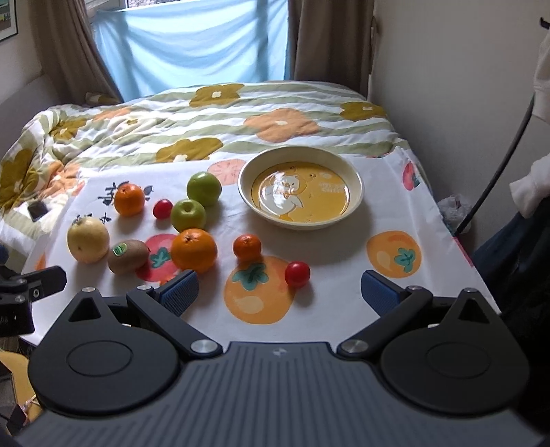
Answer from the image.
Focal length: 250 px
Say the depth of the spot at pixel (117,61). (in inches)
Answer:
about 50.5 inches
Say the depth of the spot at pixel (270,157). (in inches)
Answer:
about 18.2 inches
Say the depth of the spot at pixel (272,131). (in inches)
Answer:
about 36.5 inches
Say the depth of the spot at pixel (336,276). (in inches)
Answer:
about 12.6 inches
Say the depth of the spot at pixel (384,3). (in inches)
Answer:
about 37.8 inches
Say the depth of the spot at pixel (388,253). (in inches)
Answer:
about 13.5 inches
